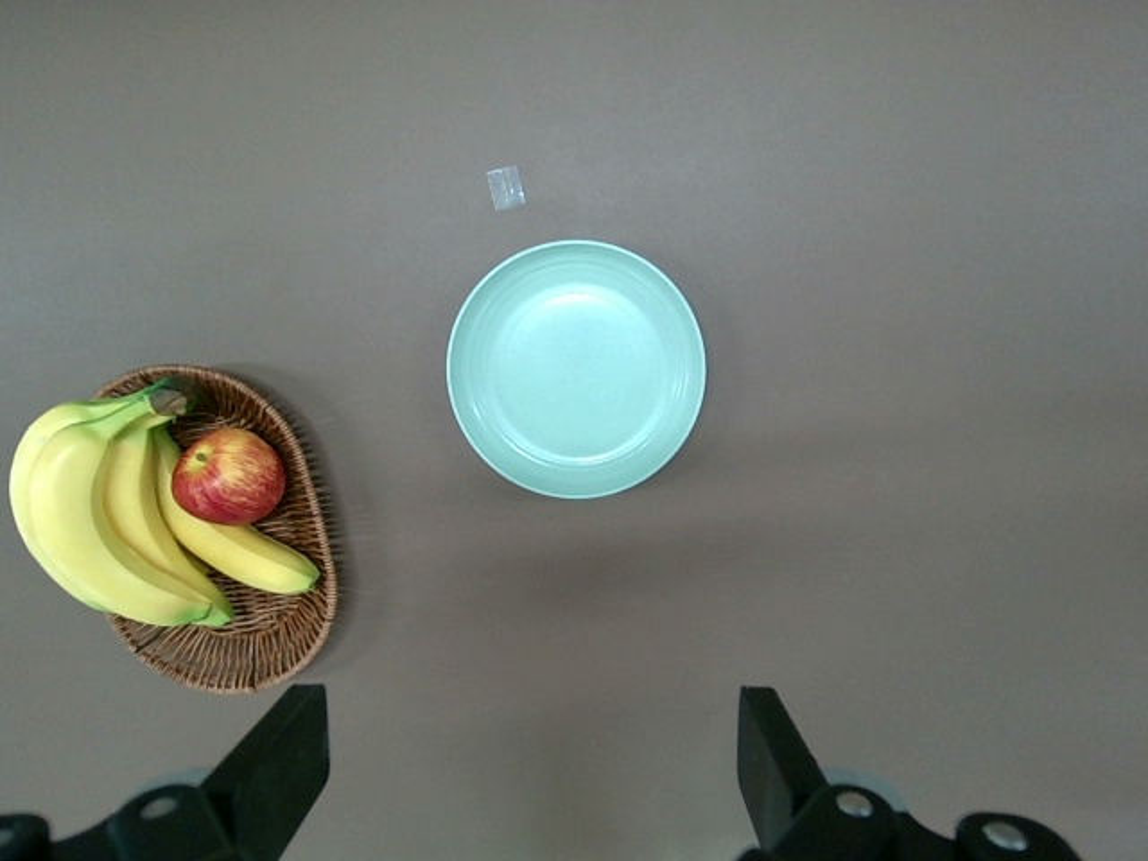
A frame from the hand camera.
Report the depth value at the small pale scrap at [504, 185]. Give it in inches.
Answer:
approximately 20.9 inches
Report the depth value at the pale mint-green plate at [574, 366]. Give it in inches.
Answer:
approximately 21.6 inches
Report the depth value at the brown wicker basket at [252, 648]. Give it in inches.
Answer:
approximately 23.4 inches
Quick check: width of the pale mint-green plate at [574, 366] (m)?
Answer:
approximately 0.198 meters
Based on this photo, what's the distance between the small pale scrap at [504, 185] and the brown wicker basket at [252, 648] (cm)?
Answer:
approximately 44.2 centimeters
